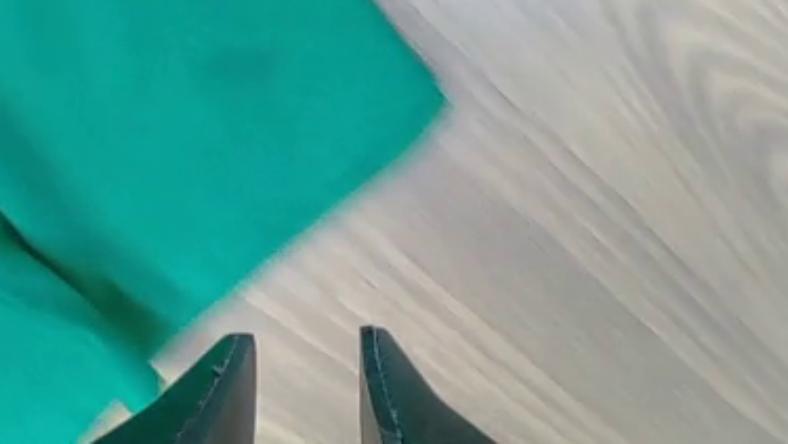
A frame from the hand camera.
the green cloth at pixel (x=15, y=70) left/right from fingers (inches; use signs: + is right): -3
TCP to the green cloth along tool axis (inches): 3
